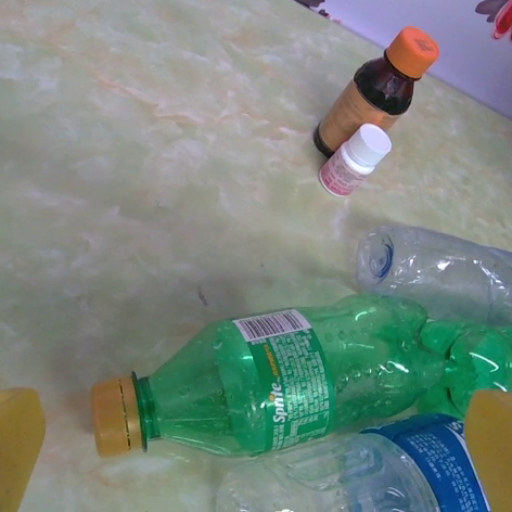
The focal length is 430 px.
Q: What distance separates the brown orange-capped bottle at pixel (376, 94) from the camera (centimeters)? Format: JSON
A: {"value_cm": 27.9}
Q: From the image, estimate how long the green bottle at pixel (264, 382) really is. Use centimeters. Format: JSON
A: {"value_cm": 15.1}
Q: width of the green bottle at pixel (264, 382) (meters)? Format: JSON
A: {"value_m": 0.054}
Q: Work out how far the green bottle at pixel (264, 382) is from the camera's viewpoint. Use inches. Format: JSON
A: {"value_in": 6.5}
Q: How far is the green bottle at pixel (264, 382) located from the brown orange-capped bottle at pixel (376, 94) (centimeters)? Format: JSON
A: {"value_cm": 20.6}
